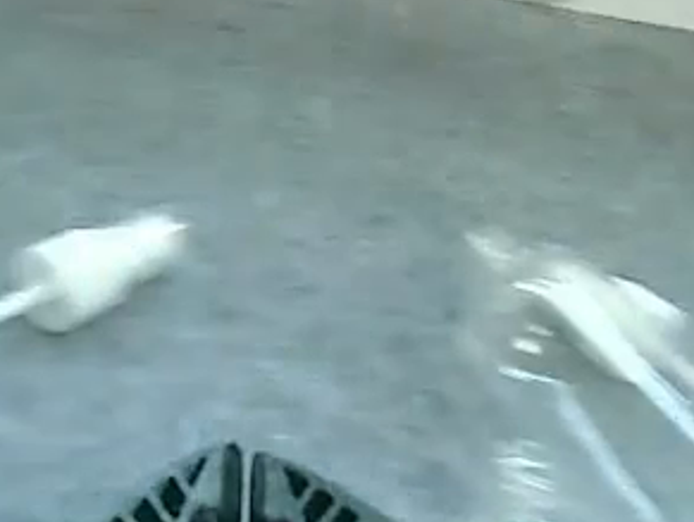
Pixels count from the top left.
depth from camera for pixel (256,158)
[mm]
337mm.

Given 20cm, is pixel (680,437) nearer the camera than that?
no

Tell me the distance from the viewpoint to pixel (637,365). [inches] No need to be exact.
That's 11in.

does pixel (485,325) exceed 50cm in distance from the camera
no

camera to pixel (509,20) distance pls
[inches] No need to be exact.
Maybe 17in.

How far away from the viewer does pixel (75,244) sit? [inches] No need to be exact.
Estimated at 11in.

